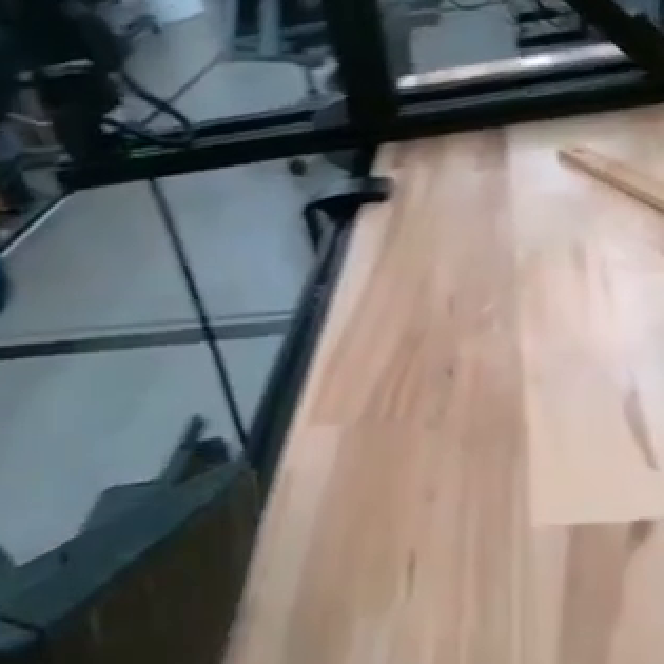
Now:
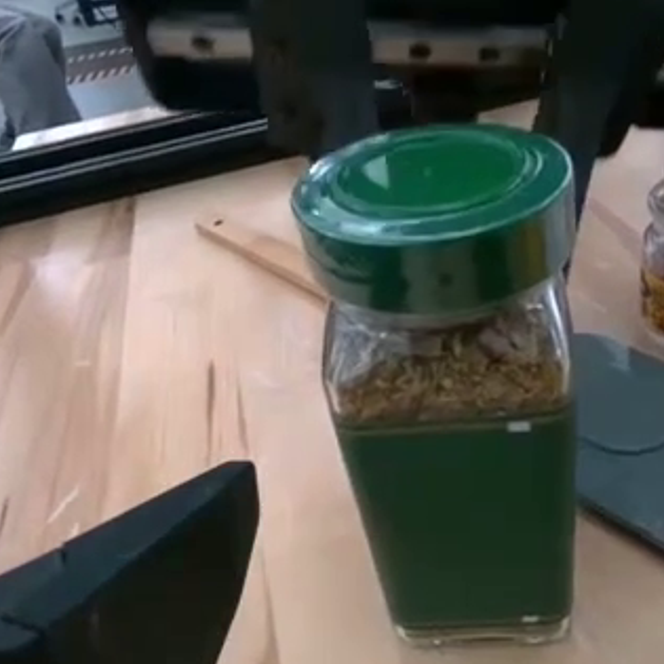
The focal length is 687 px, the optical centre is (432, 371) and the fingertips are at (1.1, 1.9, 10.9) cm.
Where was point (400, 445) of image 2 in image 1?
out of view
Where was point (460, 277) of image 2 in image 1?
out of view
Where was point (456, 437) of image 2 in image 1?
out of view
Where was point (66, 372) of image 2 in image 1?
[476, 233]
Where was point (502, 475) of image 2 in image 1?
out of view
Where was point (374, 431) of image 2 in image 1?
out of view
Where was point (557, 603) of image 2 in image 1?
out of view
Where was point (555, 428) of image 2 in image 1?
out of view
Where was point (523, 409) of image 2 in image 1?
out of view
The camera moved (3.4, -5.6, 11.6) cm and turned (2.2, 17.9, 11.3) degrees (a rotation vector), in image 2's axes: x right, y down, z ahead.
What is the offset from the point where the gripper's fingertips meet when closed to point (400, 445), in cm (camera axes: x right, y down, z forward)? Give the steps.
In image 1: out of view, so can't triangulate
Estimated depth ≈ 11.9 cm
Right of the camera = (x - centre x) * depth / focal length = (400 - 432) * 11.9 / 687 = -0.6 cm
Down from the camera = (y - centre y) * depth / focal length = (445 - 371) * 11.9 / 687 = 1.3 cm
From the fingertips = (right, down, depth) - fingertips = (-0.6, 1.3, 11.9) - (1.1, 1.9, 10.9) = (-1.7, -0.6, 1.0) cm
Would closing now pinch that exact spot? maybe
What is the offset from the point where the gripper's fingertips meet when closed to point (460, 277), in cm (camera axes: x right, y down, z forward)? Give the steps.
In image 1: out of view, so can't triangulate
Estimated depth ≈ 9.9 cm
Right of the camera = (x - centre x) * depth / focal length = (460 - 432) * 9.9 / 687 = 0.4 cm
Down from the camera = (y - centre y) * depth / focal length = (277 - 371) * 9.9 / 687 = -1.4 cm
From the fingertips = (right, down, depth) - fingertips = (0.4, -1.4, 9.9) - (1.1, 1.9, 10.9) = (-0.7, -3.3, -1.0) cm
Would closing now pinch that exact spot? no
